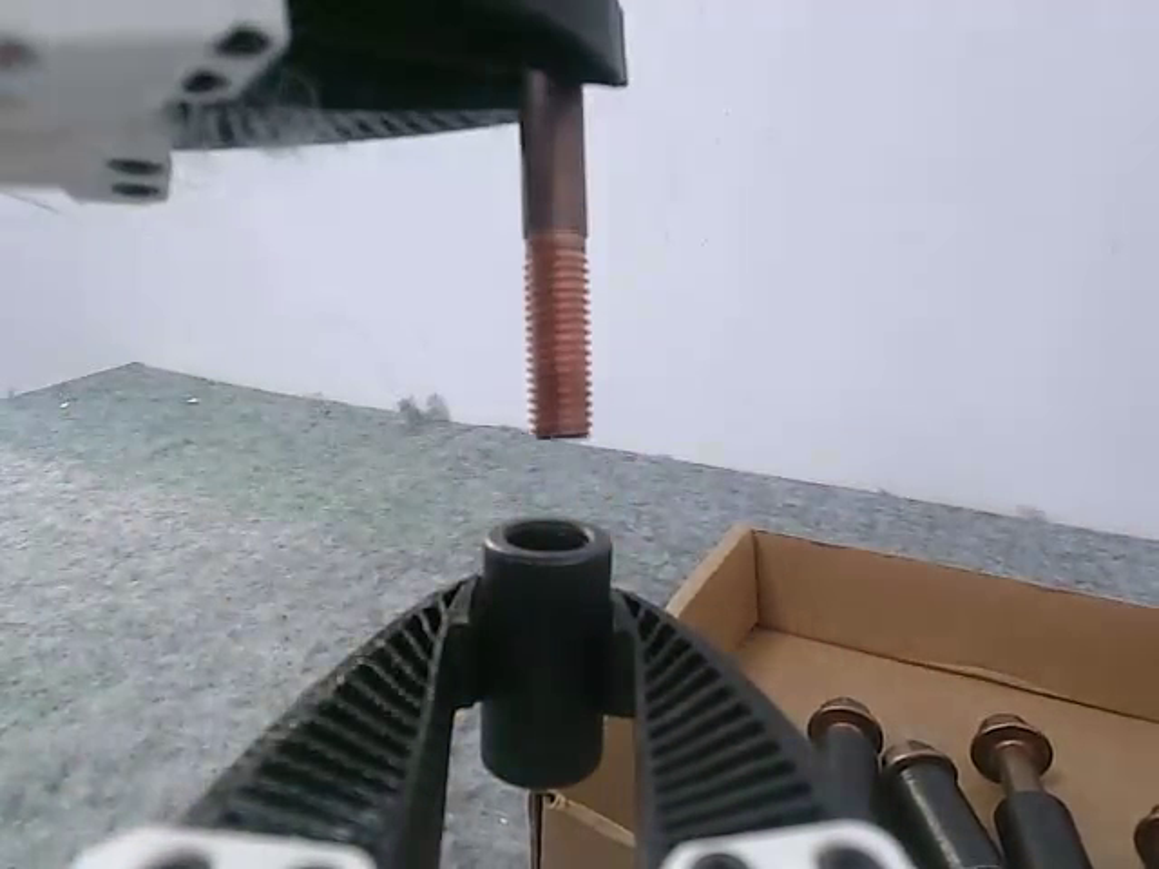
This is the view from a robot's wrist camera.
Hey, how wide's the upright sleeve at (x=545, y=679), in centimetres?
Approx. 1.8 cm.
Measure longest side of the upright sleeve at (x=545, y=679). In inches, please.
Approx. 1.5 in.
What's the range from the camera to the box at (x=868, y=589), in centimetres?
Approx. 27.2 cm.
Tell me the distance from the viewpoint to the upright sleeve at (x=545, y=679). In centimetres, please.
Approx. 11.2 cm.
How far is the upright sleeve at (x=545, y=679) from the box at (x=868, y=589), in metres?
Approx. 0.190 m.
